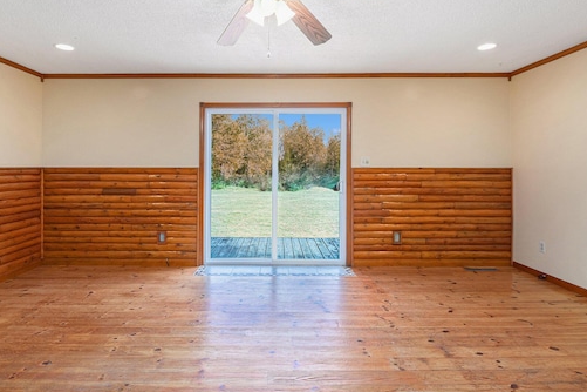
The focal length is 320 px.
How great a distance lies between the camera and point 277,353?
2389mm

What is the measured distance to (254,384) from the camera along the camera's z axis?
2.06m

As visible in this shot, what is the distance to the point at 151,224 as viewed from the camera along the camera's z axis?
4.33 m

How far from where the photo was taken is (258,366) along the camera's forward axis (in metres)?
2.23

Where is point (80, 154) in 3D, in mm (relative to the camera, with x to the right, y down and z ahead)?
(-2990, -587, 4244)

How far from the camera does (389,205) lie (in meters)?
4.49

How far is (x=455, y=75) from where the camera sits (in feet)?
14.4

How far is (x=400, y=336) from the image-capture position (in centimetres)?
269

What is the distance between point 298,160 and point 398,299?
2.18 metres

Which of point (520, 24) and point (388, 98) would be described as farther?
point (388, 98)

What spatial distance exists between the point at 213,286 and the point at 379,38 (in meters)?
3.20

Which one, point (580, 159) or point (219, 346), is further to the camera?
point (580, 159)

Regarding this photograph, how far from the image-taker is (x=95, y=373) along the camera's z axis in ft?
6.85

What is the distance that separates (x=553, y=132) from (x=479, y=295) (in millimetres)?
2113

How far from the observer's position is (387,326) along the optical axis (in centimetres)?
284

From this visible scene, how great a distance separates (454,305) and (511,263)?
192 cm

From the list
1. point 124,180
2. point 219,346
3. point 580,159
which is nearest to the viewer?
point 219,346

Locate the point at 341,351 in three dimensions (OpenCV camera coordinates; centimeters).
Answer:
(35, 114, 245)

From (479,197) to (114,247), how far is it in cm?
510

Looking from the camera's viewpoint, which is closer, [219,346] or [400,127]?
[219,346]

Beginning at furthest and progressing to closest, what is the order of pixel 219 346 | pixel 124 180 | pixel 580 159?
pixel 124 180, pixel 580 159, pixel 219 346

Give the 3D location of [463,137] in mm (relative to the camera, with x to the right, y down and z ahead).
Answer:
(2333, -816, 4492)

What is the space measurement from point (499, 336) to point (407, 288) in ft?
3.62
